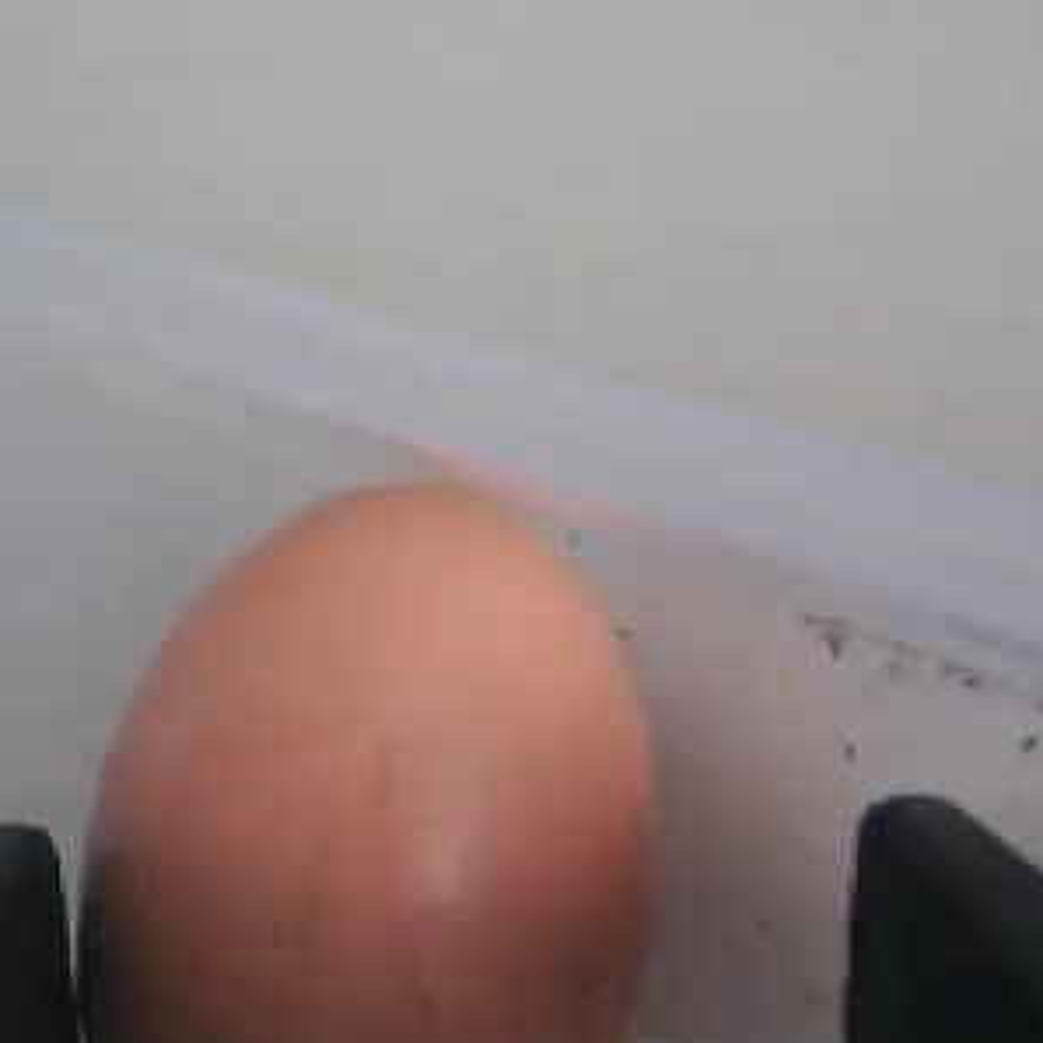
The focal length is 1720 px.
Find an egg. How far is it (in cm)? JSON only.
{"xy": [365, 922], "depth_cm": 10.5}
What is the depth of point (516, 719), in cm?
10.9
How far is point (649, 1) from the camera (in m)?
0.161
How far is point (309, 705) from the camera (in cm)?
11.0
